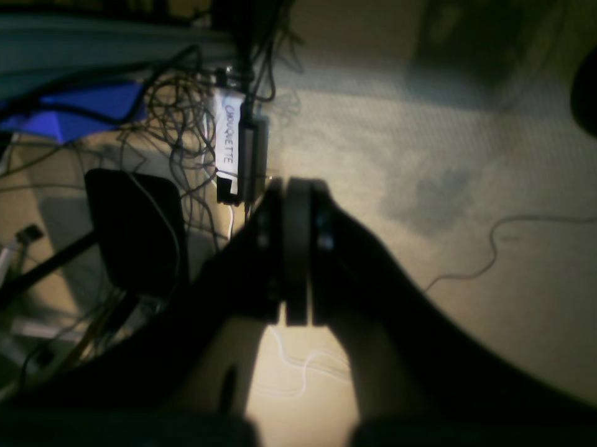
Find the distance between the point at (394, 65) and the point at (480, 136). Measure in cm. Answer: 7.7 centimeters.
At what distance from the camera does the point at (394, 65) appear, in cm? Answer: 22.8 centimeters.
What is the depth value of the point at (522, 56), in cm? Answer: 20.9 centimeters.
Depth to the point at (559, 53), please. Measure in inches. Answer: 8.1 inches.
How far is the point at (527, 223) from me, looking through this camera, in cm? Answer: 25.1 centimeters.
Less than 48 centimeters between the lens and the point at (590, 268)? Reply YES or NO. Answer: YES.
